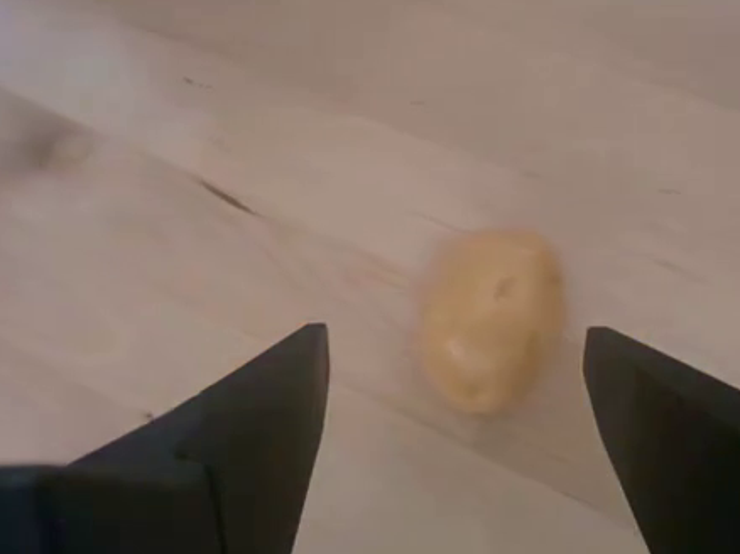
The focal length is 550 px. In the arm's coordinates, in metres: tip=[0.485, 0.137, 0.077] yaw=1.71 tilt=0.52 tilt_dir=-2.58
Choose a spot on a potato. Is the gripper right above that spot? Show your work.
Potato: pixel (489, 321)
Spot straight below the gripper: (497, 337)
Offset right in the picture ≈ -0.001 m
Offset up in the picture ≈ 0.005 m
Picture right, in the arm's axes = (cos(yaw), sin(yaw)) = (cos(1.71), sin(1.71)) = (-0.139, 0.990)
Picture up, in the arm's axes = (-sin(yaw), cos(yaw)) = (-0.990, -0.139)
Move = offset right × picture right + offset up × picture up = -0.001 × (-0.139, 0.990) + 0.005 × (-0.990, -0.139) = (-0.005, -0.002) m
Goal = tip + move = (0.485, 0.137) + (-0.005, -0.002) = (0.480, 0.135) m
Length of the move = √((-0.005)² + (-0.002)²) = 0.005 m
Lined up (within 0.02 m)? 0.005 < 0.02, so yes
